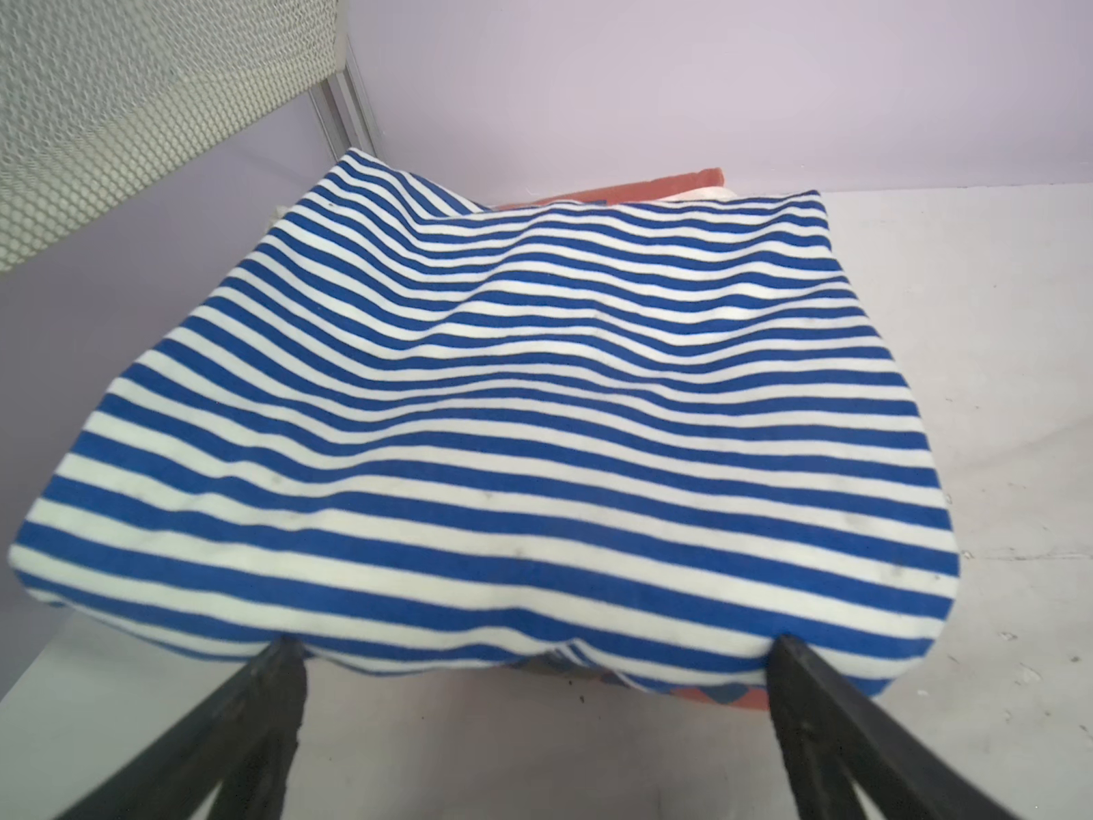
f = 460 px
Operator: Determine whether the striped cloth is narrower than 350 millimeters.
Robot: yes
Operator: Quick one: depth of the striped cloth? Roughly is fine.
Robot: roughly 118 millimeters
